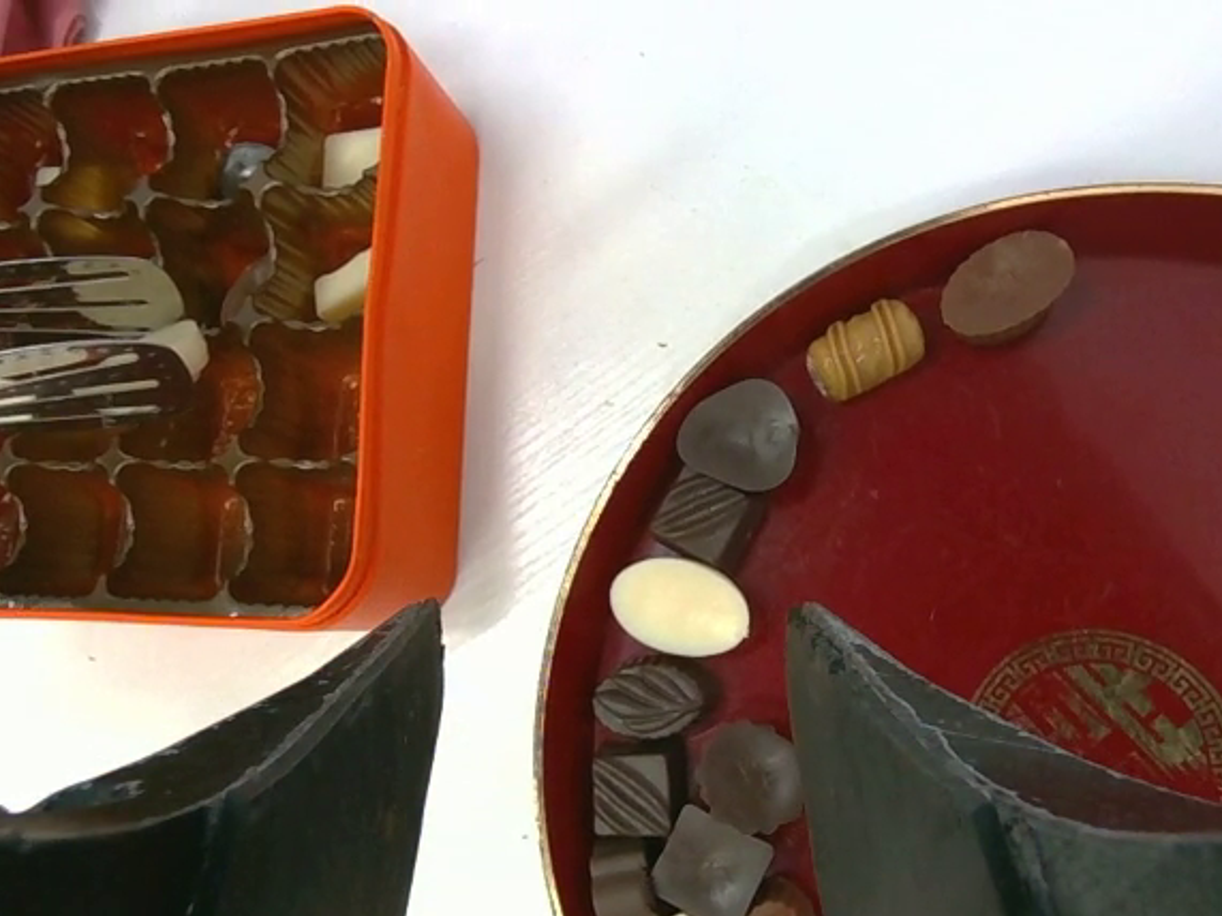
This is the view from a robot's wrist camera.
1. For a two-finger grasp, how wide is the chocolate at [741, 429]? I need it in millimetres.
About 33 mm across.
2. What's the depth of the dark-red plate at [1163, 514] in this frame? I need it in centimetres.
The camera is 24.9 cm from the dark-red plate at [1163, 514].
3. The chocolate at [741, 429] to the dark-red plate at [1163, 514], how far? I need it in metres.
~0.116 m
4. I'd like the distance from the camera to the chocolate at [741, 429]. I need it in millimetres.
That's 262 mm.
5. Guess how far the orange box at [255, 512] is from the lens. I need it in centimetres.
About 27.8 cm from the camera.
